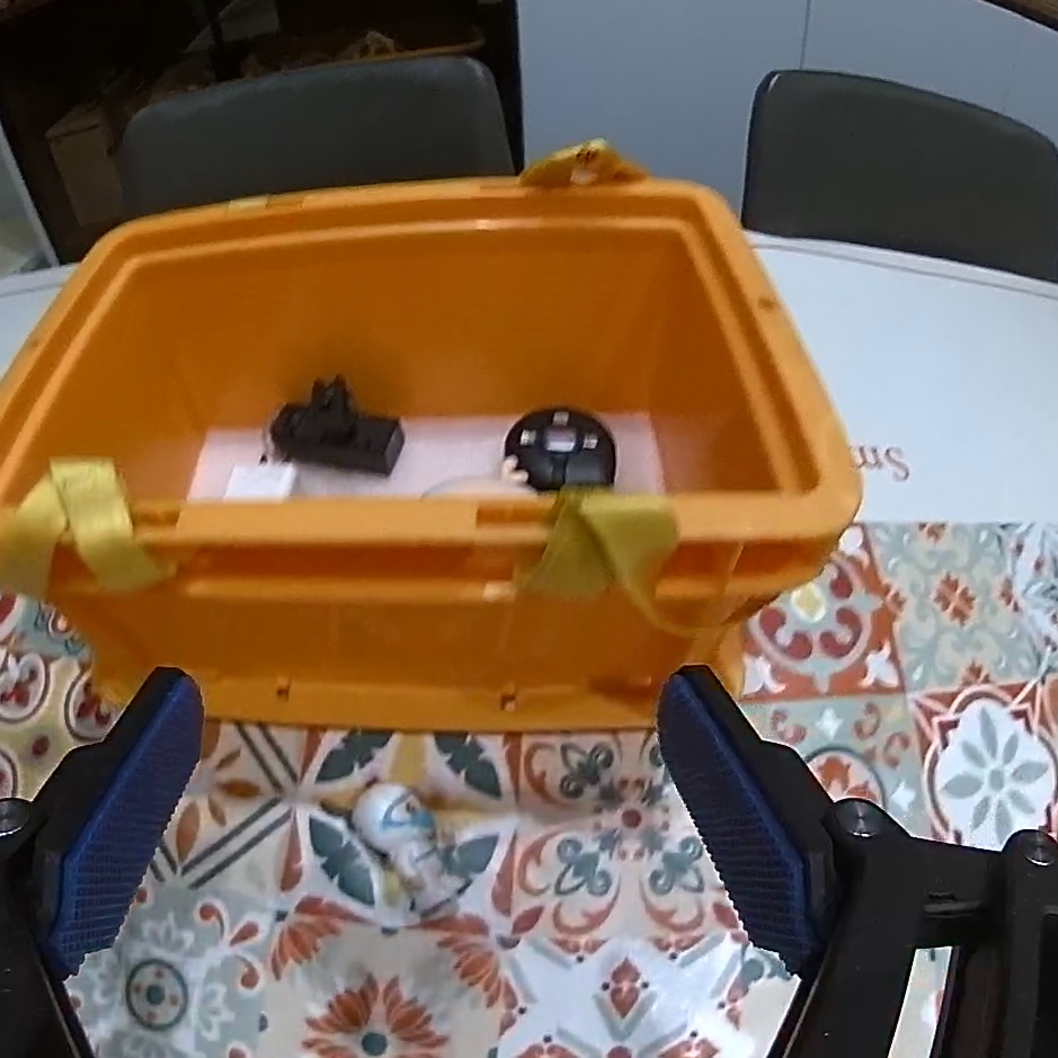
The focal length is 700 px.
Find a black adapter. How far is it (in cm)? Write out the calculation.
Pixel: (337, 435)
Edge pixels: (272, 416), (403, 433)
Apparent size = √((403 − 272)² + (433 − 416)²) = 132 px
Actual size ≈ 7.2 cm
Depth = focal length × actual size ÷ apparent size = 700 × 7.2 ÷ 132 = 38.2 cm
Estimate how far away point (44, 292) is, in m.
0.57
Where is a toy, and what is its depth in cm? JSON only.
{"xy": [408, 844], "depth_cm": 22.9}
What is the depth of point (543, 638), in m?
0.23
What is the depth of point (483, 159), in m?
0.57
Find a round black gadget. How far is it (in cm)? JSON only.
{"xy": [558, 449], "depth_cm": 32.5}
